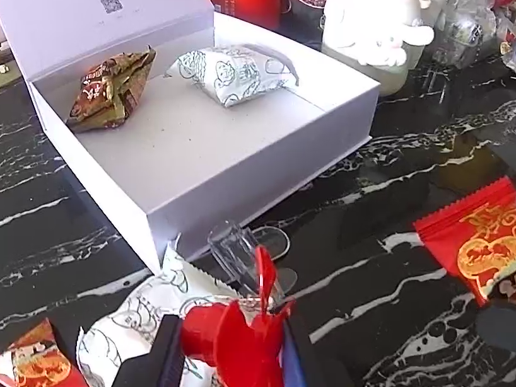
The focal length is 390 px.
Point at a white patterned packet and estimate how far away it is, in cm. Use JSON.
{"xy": [236, 75], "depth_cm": 32.0}
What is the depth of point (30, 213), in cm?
28.2
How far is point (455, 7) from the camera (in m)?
0.368
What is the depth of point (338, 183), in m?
0.296
